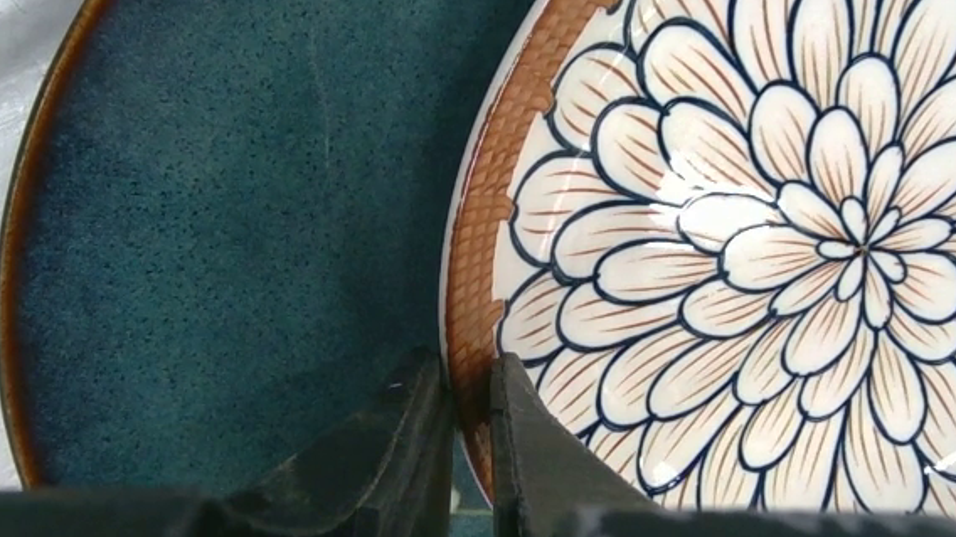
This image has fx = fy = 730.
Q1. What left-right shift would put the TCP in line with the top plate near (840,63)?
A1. Something like 3.1 in right.

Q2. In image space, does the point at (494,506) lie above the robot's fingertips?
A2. No.

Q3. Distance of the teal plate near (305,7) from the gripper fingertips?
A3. The teal plate near (305,7) is 2.9 in away.

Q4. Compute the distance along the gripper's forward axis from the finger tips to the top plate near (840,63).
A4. 2.1 in.

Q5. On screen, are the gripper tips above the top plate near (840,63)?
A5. No.

